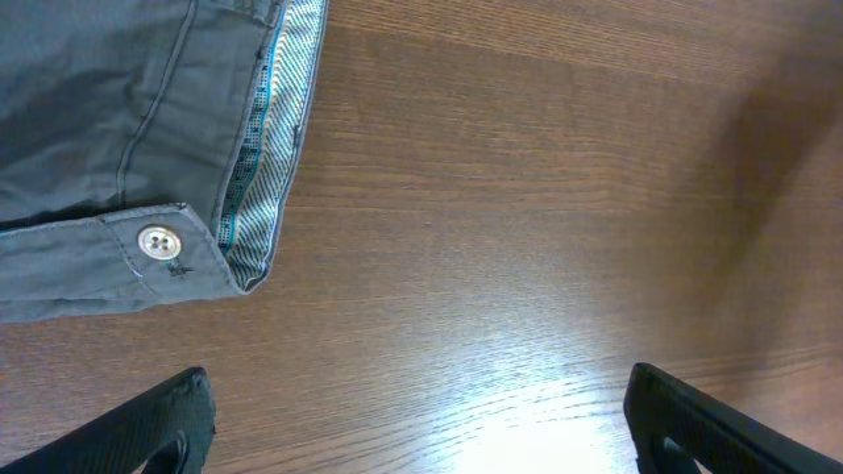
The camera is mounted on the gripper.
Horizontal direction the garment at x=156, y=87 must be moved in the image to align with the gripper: right.
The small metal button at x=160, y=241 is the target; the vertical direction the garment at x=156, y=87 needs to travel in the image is down.
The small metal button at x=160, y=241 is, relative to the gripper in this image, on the left.
